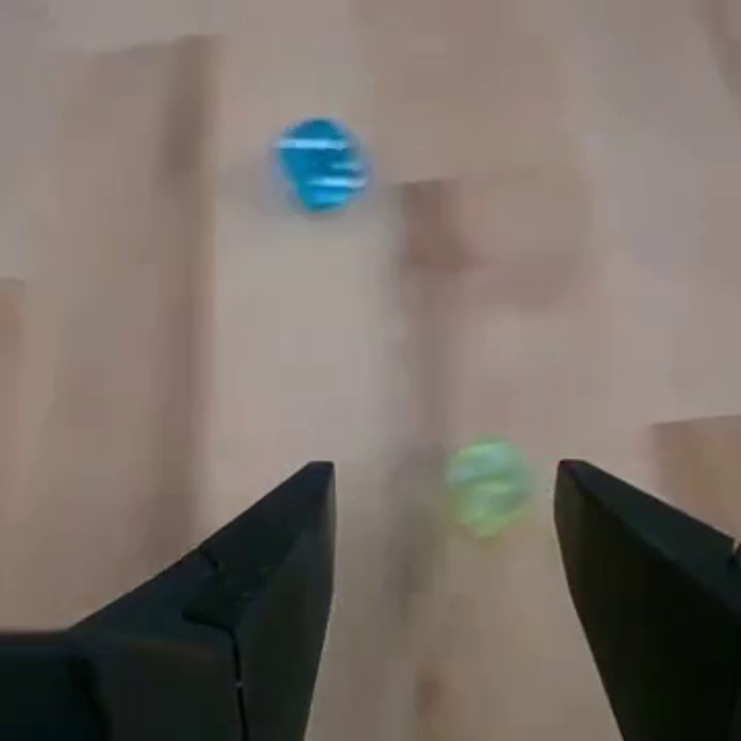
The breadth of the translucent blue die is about 1.6cm.
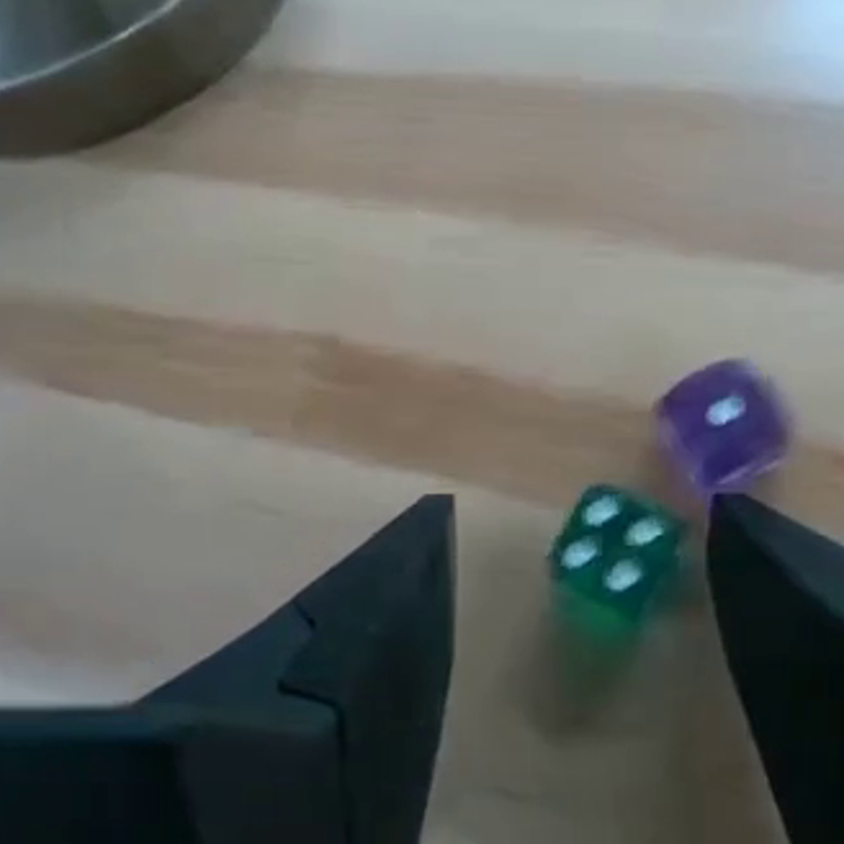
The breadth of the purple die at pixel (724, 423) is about 1.6cm.
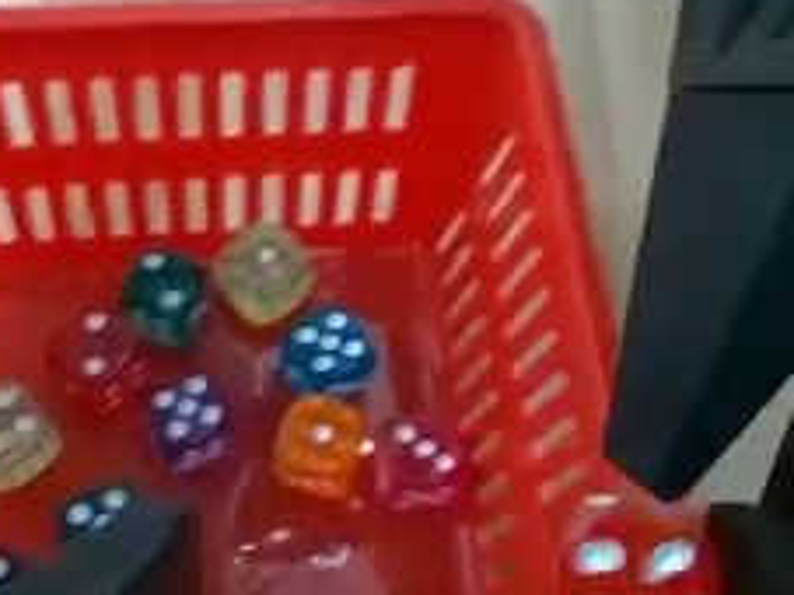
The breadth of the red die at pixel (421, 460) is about 1.6cm.
